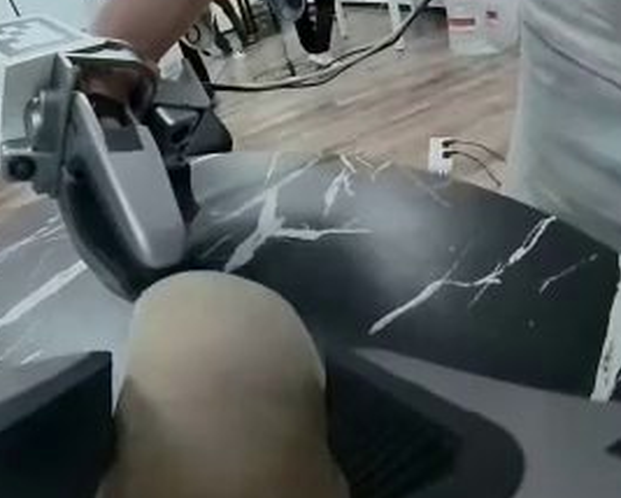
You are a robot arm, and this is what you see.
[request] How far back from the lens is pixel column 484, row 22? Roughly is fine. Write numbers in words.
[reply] two thousand one hundred seventy-one millimetres
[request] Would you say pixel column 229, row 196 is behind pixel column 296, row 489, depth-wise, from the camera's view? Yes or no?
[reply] yes
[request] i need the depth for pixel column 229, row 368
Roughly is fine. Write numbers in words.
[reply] ninety-seven millimetres
